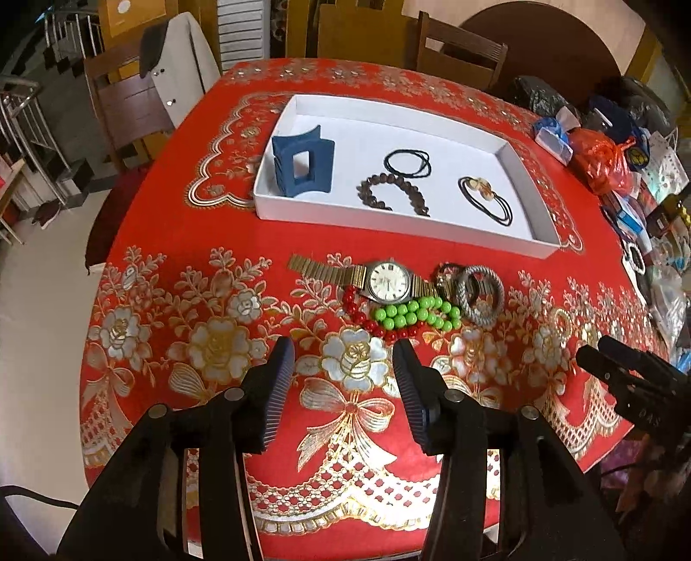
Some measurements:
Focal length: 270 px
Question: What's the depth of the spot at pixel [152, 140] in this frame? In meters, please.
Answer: 0.909 meters

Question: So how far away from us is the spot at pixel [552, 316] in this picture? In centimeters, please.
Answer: 22.9 centimeters

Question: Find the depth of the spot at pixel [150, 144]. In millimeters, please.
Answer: 926 millimeters

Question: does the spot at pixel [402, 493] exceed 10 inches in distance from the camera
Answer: no

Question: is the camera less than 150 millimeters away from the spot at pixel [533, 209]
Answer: no

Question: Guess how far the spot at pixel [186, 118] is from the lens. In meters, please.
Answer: 0.311 meters

